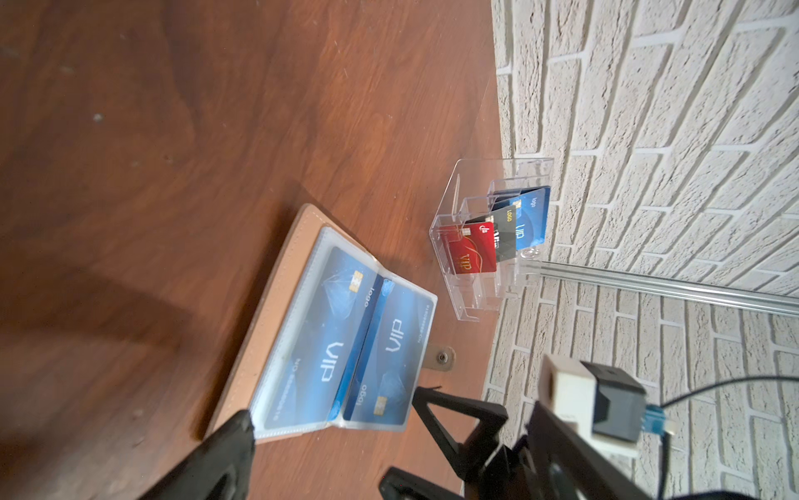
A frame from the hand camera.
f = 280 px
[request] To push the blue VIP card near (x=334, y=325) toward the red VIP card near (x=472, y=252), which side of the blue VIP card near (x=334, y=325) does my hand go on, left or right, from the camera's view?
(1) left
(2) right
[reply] 1
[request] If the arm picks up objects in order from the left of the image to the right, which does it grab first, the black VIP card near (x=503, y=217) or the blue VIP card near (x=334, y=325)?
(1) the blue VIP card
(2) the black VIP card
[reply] 1
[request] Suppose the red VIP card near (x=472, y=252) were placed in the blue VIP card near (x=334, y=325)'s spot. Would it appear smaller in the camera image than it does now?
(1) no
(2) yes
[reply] 1
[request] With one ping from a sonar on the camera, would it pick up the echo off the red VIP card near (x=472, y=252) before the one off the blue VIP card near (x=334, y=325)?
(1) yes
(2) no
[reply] 2
